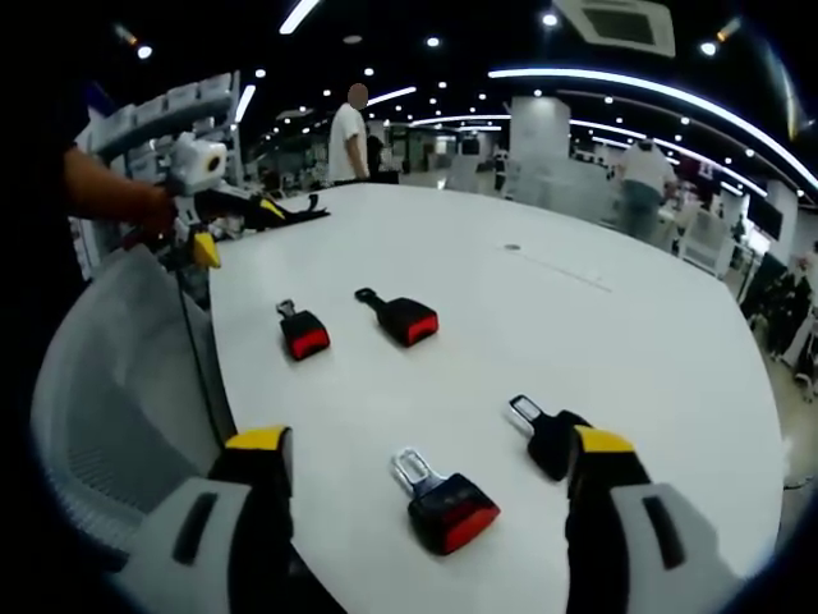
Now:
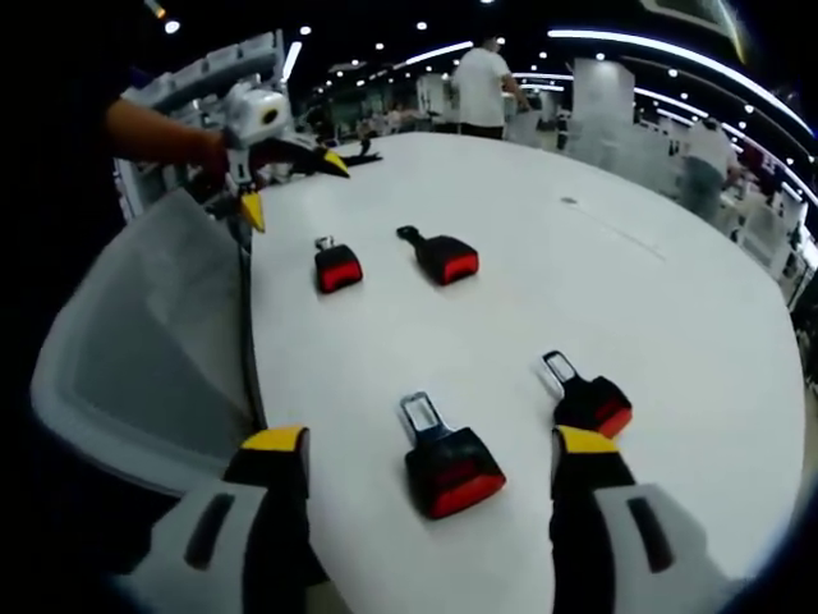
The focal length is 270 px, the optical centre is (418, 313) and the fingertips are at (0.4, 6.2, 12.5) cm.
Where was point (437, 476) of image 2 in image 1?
[442, 516]
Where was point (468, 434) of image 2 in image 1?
[459, 478]
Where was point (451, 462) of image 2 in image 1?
[451, 503]
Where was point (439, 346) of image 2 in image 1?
[414, 404]
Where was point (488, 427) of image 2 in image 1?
[474, 470]
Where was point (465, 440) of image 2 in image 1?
[458, 484]
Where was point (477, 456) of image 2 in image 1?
[472, 494]
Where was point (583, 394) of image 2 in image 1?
[550, 428]
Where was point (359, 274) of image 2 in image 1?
[327, 340]
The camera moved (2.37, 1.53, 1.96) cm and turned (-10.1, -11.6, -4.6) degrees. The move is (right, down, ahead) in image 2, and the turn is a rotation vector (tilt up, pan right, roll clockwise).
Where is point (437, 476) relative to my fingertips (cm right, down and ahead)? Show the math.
Same point in image 1: (442, 516)
Lens distortion: large, but it mostly cancels out here
Without the rotation = (442, 516) rotated by (10.1, 11.6, 4.6) degrees = (480, 458)
Shift in x = 480 − 437 = 43 px
Pixels from centre = 480 − 418 = 62 px
Depth = (focal length × move right − pixels from centre × move ahead) ÷ shift = (270 × 2.37 − 62 × 1.96) ÷ 43 = (639.9 − 121.52) ÷ 43 = 518.38 ÷ 43 = 12.1 cm
Right of the camera ≈ 1.0 cm
Down from the camera ≈ 8.5 cm
From the fingertips = (right, down, depth) − fingertips = (1.0, 8.5, 12.1) − (0.4, 6.2, 12.5) = (0.6, 2.3, -0.4) cm
Would closing now pinch that exact spot? no
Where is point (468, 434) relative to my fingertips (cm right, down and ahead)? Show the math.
Same point in image 1: (459, 478)
Lens distortion: large, but it mostly cancels out here
Without the rotation = (459, 478) rotated by (10.1, 11.6, 4.6) degrees = (500, 429)
Shift in x = 500 − 468 = 32 px
Pixels from centre = 500 − 418 = 82 px
Depth = (focal length × move right − pixels from centre × move ahead) ÷ shift = (270 × 2.37 − 82 × 1.96) ÷ 32 = (639.9 − 160.72) ÷ 32 = 479.18 ÷ 32 = 15.0 cm
Right of the camera ≈ 3.0 cm
Down from the camera ≈ 7.3 cm
From the fingertips = (right, down, depth) − fingertips = (3.0, 7.3, 15.0) − (0.4, 6.2, 12.5) = (2.6, 1.1, 2.5) cm
Would closing now pinch that exact spot? no
